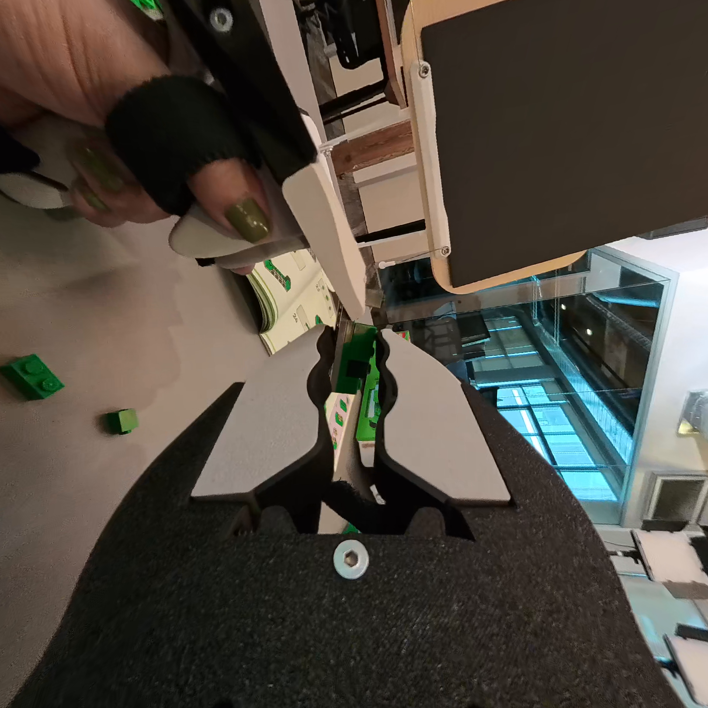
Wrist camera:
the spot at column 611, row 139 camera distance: 14.5 in
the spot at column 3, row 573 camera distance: 4.1 in
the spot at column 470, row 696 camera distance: 1.5 in
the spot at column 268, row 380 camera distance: 3.7 in
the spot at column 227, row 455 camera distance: 2.8 in
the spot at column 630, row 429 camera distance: 144.2 in
